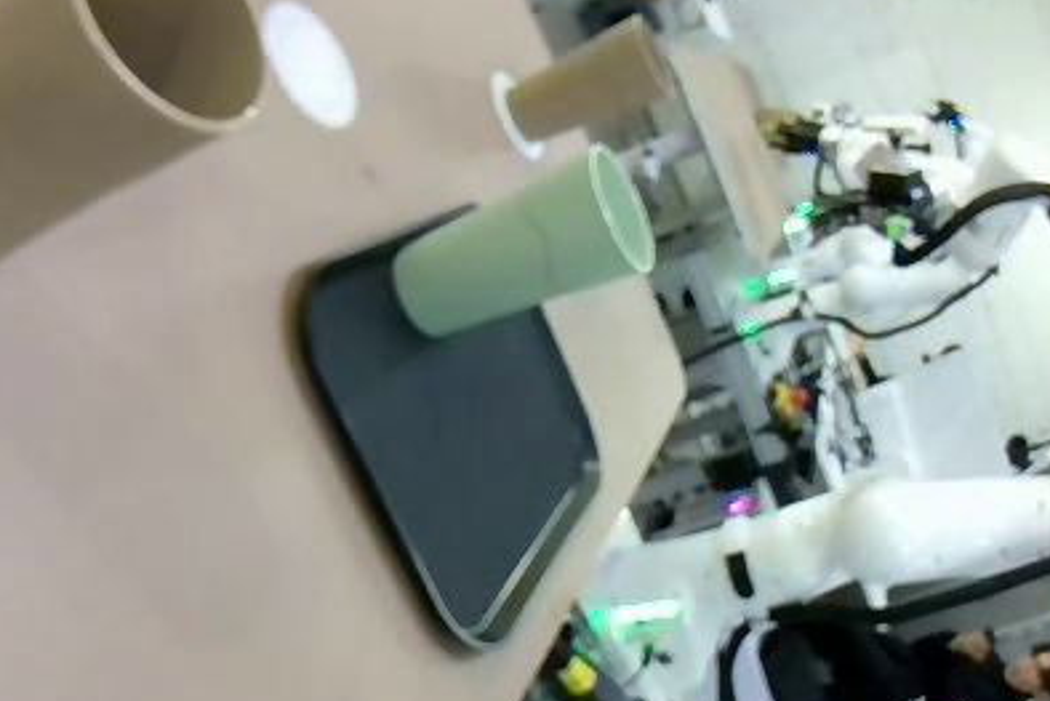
- Dragging both straight at the camera, does the tan cup at [46, 94] reach it before the green cup at [523, 241]?
= yes
- Suppose the lens is sharp at the distance of the green cup at [523, 241]. Is the tan cup at [46, 94] blurry from being in front of the focus or behind the focus?
= in front of the focus
- If the green cup at [523, 241] is to end up where the tan cup at [46, 94] is now, must it go right or left in the camera view?
= left
